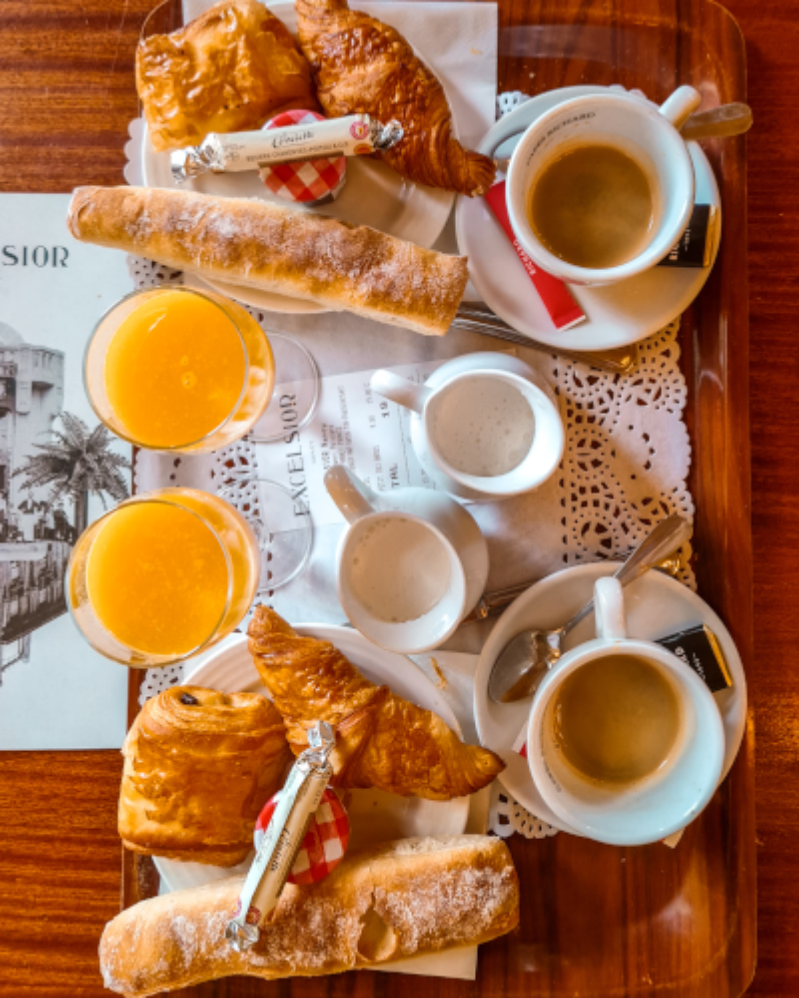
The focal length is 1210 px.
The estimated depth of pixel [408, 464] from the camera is 68.8 centimeters.
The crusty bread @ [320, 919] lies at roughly 63.0 centimeters from the camera.
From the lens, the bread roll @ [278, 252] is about 63.7 centimeters away.
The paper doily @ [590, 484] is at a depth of 68.1 centimeters.
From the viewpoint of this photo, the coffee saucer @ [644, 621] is 65.9 centimeters away.
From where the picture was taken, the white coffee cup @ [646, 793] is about 62.8 centimeters away.
